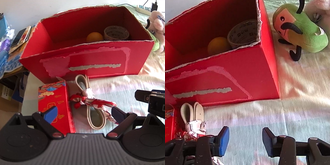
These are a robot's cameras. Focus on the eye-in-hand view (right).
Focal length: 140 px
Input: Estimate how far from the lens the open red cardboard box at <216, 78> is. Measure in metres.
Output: The open red cardboard box at <216, 78> sits about 0.189 metres away.
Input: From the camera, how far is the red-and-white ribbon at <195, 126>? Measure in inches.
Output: Its depth is about 8.7 inches.
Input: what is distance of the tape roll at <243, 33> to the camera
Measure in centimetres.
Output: 31.4 centimetres.
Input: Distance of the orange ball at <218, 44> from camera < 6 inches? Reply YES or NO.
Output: NO
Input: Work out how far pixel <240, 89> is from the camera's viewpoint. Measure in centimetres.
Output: Around 21.5 centimetres.
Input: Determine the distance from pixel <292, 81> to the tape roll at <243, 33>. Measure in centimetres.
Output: My estimate is 15.7 centimetres.
